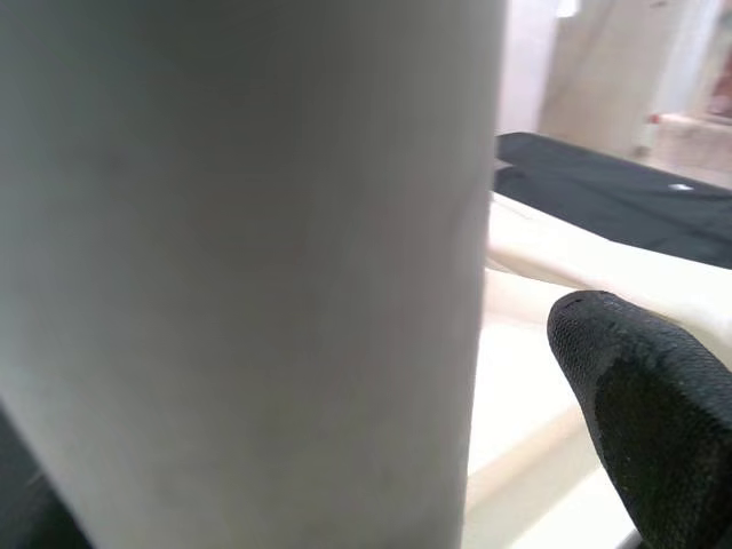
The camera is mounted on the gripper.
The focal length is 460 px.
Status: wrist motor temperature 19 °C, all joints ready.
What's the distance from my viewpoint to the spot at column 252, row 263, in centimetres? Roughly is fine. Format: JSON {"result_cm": 6}
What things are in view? A large blurry grey object, a black textured fingertip, dark fabric and a pale surface.
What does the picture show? A blurry grey object fills much of the close-up view, with a black textured gripper finger at the right and dark fabric on a pale surface behind.
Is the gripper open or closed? The gripper looks open, though a big grey object blocks part of the view.
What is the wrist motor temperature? The wrist motor temperature is 19 °C.
